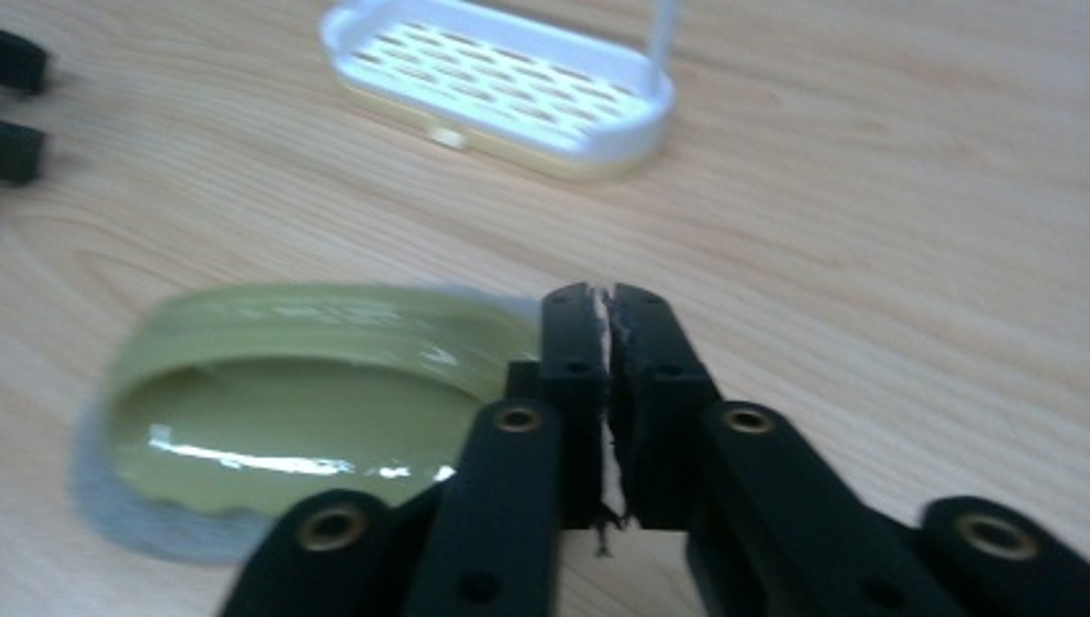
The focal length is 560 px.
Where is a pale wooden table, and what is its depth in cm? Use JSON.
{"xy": [901, 232], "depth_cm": 21.7}
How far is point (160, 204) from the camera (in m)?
0.227
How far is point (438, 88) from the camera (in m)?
0.251
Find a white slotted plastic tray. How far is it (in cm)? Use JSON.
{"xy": [502, 83], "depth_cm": 25.4}
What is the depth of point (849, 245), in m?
0.214
